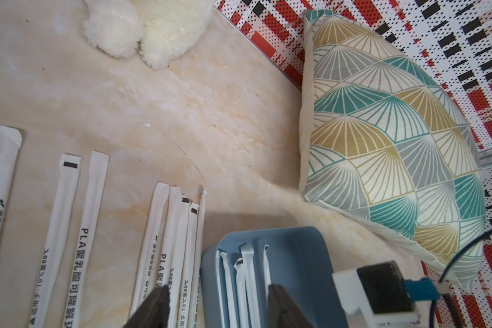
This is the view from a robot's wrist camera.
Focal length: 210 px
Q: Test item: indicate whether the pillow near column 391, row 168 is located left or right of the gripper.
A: right
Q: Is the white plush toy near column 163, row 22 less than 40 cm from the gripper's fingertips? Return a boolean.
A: true
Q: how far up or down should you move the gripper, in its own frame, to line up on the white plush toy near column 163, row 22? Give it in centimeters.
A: 13.3 cm up
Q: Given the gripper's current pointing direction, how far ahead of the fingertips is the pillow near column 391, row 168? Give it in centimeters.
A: 17.8 cm
